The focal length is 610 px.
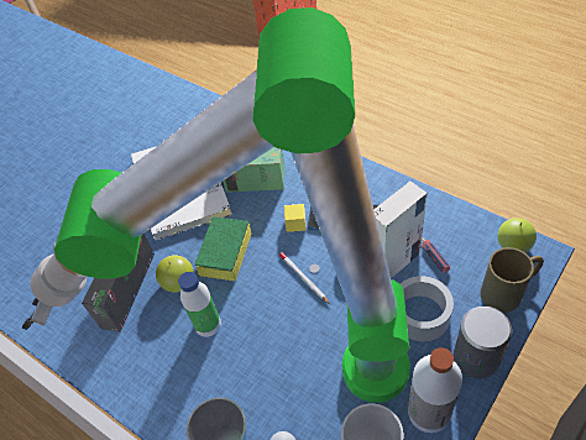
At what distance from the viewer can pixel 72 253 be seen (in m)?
0.631

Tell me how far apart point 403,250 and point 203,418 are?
1.415ft

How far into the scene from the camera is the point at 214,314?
102.2 cm

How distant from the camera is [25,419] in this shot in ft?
5.650

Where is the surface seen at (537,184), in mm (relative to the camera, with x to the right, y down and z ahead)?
(830, -120, 2052)

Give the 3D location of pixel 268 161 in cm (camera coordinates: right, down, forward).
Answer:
(-4.7, -11.4, 118.3)

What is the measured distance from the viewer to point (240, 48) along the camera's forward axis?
2.663 meters

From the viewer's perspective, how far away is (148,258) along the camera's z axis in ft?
3.768

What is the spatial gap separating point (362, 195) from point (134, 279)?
2.049 ft

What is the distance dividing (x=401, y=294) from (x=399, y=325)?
53 millimetres

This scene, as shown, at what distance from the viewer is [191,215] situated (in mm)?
1194

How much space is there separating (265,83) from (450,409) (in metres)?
0.590

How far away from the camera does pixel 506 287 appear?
96.1 centimetres

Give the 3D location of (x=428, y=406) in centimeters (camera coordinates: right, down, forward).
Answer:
(18.8, 25.8, 83.2)

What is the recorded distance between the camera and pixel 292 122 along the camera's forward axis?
1.605ft

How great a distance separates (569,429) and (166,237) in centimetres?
92.5

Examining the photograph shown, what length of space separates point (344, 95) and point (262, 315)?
2.172 ft

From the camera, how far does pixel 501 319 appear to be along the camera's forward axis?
89.7cm
